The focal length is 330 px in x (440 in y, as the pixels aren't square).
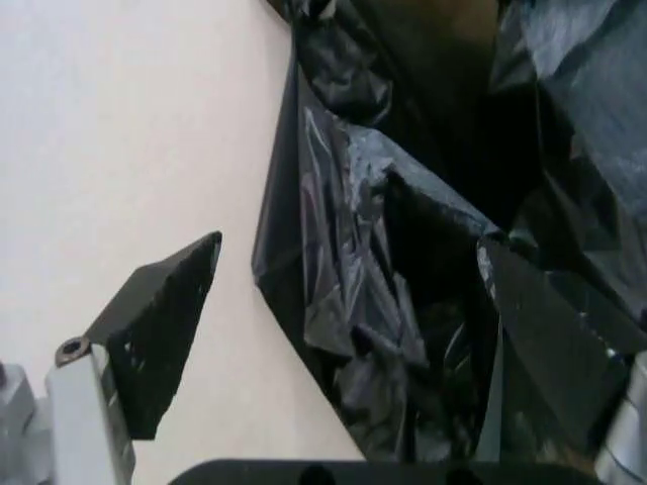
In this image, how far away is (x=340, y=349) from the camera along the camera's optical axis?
0.913 feet

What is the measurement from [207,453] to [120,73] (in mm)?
269

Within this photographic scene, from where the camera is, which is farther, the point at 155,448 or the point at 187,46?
the point at 155,448

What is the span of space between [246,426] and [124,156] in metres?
0.22

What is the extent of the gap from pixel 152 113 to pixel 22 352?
0.608ft

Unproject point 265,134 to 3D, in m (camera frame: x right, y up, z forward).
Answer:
(-0.050, 0.069, 0.285)

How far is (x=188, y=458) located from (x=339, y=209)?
0.24m

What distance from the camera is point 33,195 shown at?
0.827 ft

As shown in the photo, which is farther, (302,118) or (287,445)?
(287,445)

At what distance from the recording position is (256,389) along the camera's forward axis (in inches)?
12.76

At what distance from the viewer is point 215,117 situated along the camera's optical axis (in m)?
0.27

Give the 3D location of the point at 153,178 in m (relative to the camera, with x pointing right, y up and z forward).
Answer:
(-0.141, 0.039, 0.270)

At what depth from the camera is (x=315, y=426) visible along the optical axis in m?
0.35

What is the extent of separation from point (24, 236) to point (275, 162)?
0.20m

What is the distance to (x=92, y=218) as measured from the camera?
10.41 inches

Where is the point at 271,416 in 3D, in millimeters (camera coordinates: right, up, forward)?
(-52, -135, 333)

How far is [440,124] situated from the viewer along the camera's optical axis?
0.924ft

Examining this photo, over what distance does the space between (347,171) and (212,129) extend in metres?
0.12

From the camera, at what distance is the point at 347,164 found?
261 mm

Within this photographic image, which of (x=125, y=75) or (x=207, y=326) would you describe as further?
(x=207, y=326)

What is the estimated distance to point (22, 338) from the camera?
0.27 metres
